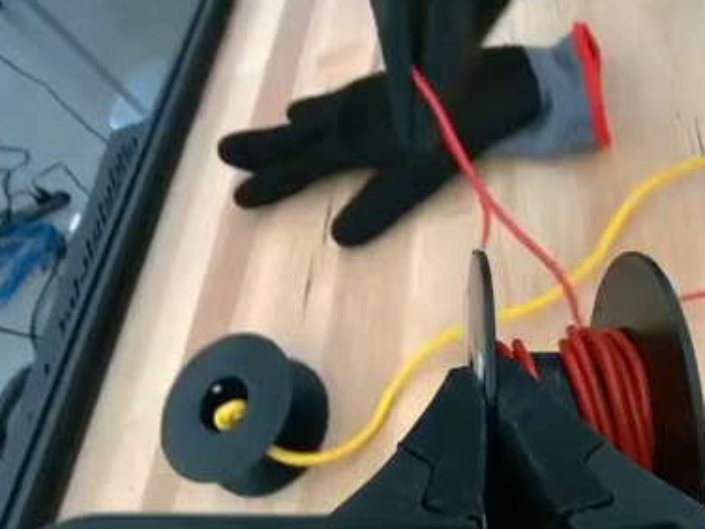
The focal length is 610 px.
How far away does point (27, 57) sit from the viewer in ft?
8.371

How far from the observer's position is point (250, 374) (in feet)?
0.899

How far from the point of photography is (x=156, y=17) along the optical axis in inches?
89.55

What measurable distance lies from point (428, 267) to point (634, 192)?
10.5 cm

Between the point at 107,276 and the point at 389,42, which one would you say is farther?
the point at 107,276

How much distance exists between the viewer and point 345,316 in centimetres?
30.9

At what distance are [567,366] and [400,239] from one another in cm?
20.0

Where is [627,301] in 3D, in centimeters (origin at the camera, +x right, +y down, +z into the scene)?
(6.2, 0.8, 13.0)

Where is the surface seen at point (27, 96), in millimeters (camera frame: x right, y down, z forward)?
(-1162, -604, 2377)

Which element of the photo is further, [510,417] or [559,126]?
[559,126]

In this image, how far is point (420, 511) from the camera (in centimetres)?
5.7

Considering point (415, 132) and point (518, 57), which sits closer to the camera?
point (415, 132)

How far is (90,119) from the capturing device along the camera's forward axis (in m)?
2.095

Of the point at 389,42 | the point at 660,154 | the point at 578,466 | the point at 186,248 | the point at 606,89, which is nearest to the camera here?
the point at 578,466

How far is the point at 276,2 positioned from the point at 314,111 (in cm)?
17.4

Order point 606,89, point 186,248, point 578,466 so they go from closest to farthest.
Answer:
point 578,466, point 606,89, point 186,248

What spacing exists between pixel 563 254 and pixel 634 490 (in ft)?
0.743

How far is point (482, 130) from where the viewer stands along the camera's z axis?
312 mm

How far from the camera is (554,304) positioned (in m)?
0.261

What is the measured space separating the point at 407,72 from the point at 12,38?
9.838 feet

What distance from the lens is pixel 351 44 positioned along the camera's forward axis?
0.425m

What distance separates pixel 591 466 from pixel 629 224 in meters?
0.228

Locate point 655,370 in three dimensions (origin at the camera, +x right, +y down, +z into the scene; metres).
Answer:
(0.061, 0.021, 0.114)
